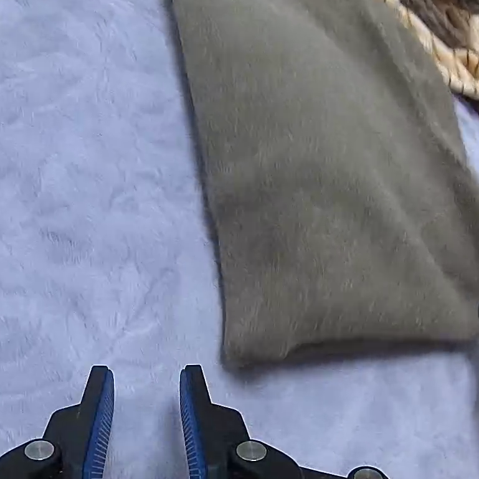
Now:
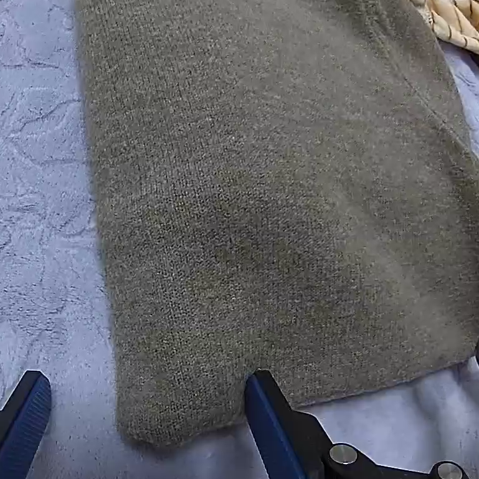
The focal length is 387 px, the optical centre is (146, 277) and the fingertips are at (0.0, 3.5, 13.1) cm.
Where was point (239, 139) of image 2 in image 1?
[305, 138]
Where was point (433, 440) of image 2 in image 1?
[453, 403]
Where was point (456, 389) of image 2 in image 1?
[469, 364]
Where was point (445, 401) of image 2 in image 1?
[460, 373]
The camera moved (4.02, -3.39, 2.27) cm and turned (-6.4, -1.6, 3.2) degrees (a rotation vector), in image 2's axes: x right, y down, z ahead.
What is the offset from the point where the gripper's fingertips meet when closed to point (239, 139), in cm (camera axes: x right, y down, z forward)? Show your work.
Match in image 1: (305, 138)
Lens distortion: too large to triangulate
Depth by eye ~ 10.2 cm
Right of the camera ~ 2.6 cm
Down from the camera ~ -3.9 cm
Offset = (right, down, depth) - fingertips = (2.6, -3.9, 10.2) - (0.0, 3.5, 13.1) = (2.6, -7.4, -2.9) cm
Between the fingers? no
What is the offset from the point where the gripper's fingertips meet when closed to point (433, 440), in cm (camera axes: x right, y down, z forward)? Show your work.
Match in image 1: (453, 403)
Lens distortion: too large to triangulate
Depth by eye ~ 13.7 cm
Right of the camera ~ 13.9 cm
Down from the camera ~ 7.9 cm
Offset = (right, down, depth) - fingertips = (13.9, 7.9, 13.7) - (0.0, 3.5, 13.1) = (13.9, 4.4, 0.6) cm
Between the fingers? no
